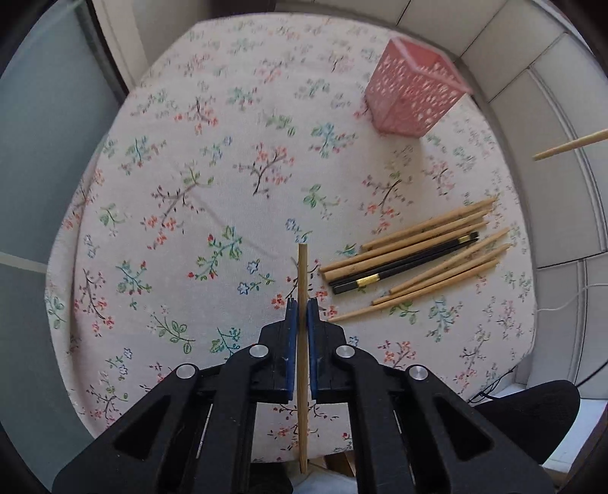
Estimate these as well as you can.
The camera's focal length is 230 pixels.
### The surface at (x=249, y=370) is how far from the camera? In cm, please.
About 6.6 cm

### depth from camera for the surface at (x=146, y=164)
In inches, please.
About 7.2 in

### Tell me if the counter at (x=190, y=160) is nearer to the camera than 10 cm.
No

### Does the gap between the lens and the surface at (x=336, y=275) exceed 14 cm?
Yes

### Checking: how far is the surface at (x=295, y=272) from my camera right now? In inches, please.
About 7.3 in

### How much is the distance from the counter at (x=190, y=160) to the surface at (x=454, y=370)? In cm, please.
About 34.8 cm

